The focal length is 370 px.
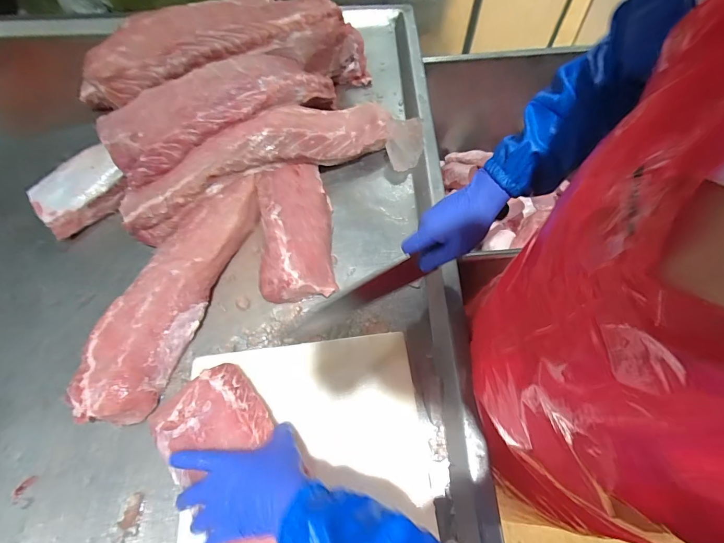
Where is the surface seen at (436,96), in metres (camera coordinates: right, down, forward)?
(0.233, -0.545, 1.158)

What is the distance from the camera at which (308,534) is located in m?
0.312

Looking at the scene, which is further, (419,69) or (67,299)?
(419,69)

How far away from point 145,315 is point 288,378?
22.5cm

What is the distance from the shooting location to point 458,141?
4.421 feet

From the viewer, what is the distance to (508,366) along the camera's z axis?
35.2cm

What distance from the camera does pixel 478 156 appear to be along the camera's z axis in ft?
4.128

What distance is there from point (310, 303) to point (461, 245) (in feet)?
0.835

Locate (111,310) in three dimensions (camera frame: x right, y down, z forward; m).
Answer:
(-0.360, 0.056, 0.533)

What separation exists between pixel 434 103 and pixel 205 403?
1.087 m

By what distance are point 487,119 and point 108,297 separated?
4.122 feet

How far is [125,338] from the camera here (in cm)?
51.5

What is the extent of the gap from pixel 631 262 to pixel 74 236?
771 mm

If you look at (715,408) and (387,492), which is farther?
(387,492)

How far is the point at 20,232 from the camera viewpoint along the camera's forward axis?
65.1cm

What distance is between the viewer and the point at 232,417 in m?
0.447

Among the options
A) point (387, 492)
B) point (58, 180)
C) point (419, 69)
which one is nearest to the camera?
point (387, 492)

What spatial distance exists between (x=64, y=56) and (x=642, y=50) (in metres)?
1.172

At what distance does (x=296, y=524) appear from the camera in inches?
12.59

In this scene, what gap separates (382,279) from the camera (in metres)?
0.471

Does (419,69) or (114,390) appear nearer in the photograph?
(114,390)

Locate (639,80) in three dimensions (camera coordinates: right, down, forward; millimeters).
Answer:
(245, -169, 327)

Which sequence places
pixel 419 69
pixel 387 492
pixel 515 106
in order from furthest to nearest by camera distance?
pixel 515 106, pixel 419 69, pixel 387 492
